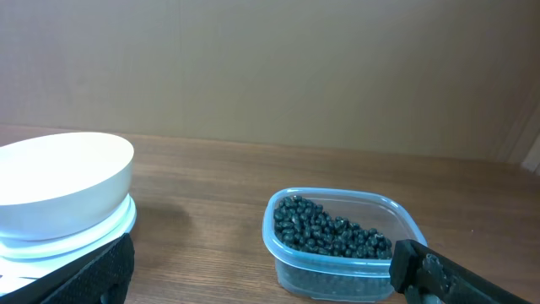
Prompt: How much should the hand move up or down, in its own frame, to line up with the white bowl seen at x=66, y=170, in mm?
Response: 106 mm down

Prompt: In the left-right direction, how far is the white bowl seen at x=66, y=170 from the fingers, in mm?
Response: 277 mm to the left

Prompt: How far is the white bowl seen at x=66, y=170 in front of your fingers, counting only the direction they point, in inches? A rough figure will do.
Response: about 10 in

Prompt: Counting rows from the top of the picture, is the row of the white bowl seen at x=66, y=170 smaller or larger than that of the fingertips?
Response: smaller

